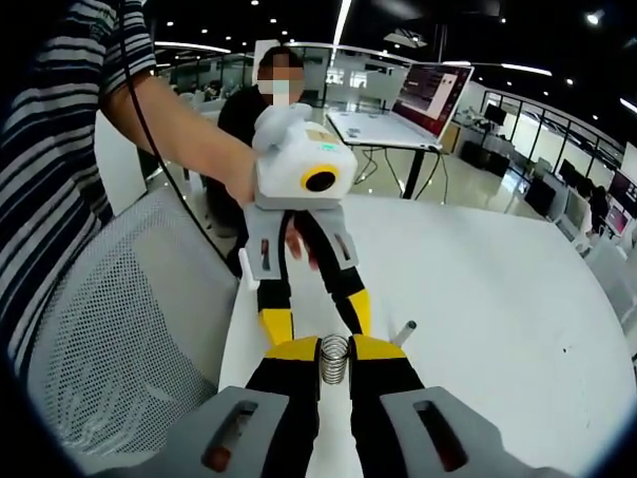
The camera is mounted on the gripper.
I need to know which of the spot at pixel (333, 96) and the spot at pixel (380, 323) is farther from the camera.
Looks like the spot at pixel (333, 96).

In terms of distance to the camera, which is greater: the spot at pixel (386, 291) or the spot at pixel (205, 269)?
The spot at pixel (386, 291) lies farther out.

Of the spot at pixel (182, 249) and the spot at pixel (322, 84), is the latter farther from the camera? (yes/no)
yes

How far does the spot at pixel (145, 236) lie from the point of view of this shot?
Close to 0.174 meters.

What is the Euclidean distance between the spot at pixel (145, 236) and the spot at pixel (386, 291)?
They're about 0.319 meters apart.

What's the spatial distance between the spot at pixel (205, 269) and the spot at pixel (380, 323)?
That's roughly 0.236 meters.

